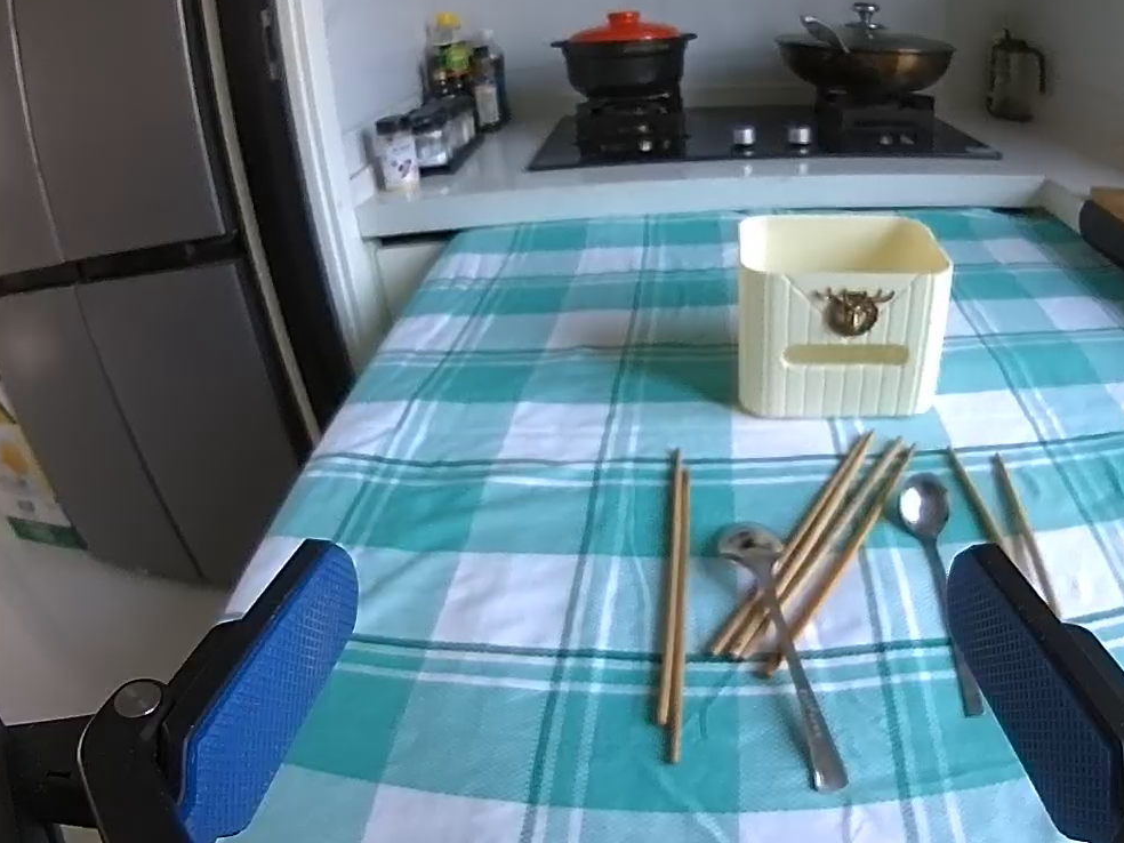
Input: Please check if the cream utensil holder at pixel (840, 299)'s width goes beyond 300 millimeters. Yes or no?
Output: No
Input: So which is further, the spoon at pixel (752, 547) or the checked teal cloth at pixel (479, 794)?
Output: The spoon
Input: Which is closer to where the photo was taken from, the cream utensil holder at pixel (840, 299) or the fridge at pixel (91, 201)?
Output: The cream utensil holder
